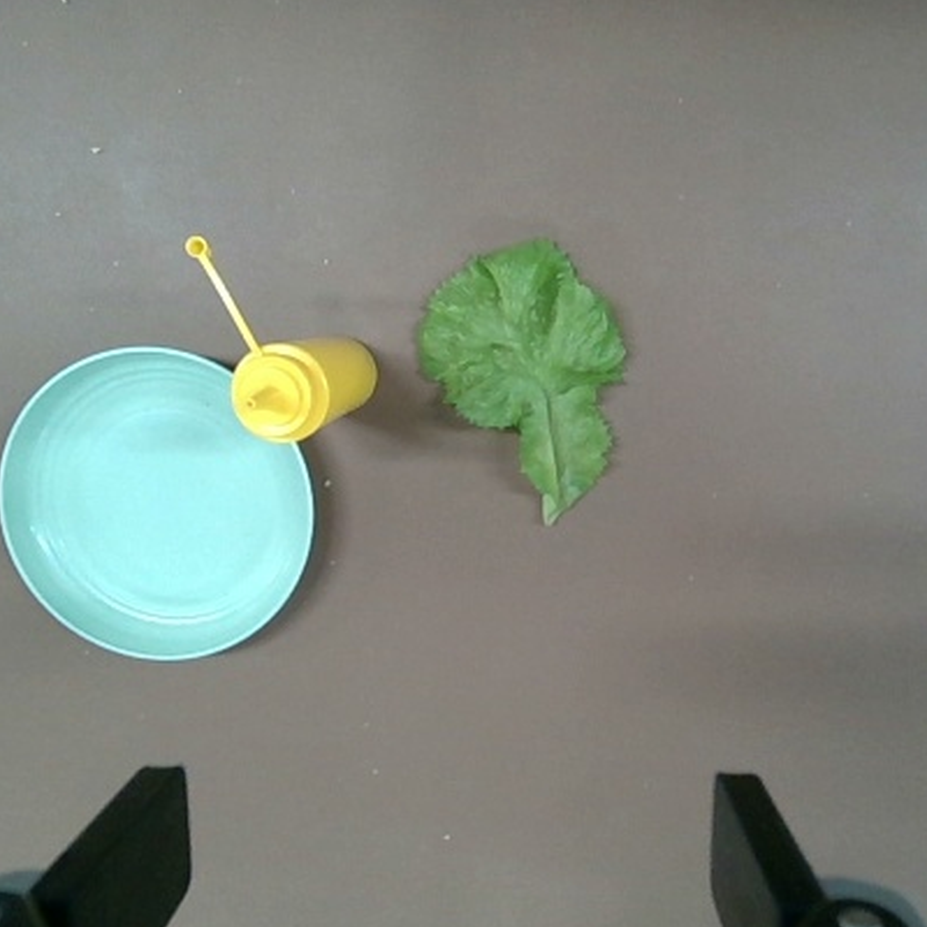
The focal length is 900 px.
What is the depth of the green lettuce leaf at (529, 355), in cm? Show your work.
Physical size ≈ 14.3 cm
Edge pixels: (461, 271), (609, 453)
Apparent size = √((609 − 461)² + (453 − 271)²) = 235 px
Distance from the camera = focal length × physical size / apparent size = 900 × 14.3 / 235 = 54.8 cm
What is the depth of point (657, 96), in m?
0.533
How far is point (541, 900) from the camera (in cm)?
61.6
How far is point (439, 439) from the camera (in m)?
0.569
